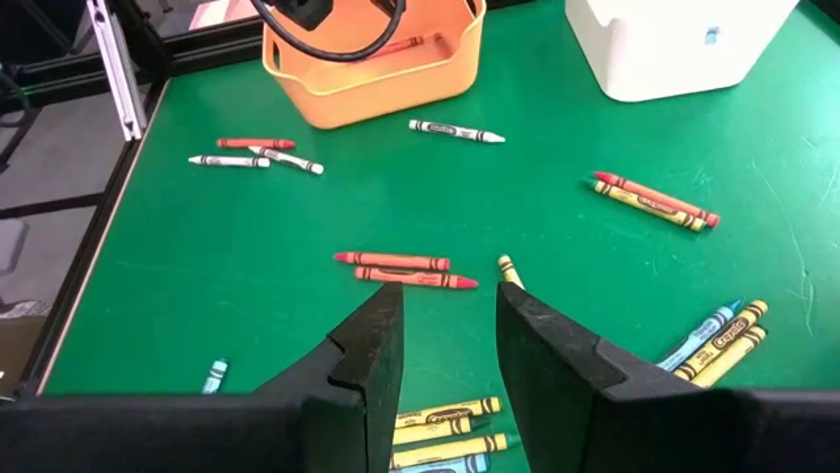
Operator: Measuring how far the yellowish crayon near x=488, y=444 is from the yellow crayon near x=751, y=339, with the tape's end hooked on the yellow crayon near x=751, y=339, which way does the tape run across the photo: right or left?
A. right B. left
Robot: B
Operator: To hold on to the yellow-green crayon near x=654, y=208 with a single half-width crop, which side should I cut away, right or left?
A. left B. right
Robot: A
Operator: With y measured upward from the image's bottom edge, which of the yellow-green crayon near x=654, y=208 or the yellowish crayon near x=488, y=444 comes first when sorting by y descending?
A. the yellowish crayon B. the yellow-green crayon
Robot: B
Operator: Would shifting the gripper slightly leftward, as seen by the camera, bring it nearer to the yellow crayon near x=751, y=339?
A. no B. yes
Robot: A
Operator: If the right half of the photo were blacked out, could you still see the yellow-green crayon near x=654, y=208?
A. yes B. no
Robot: B
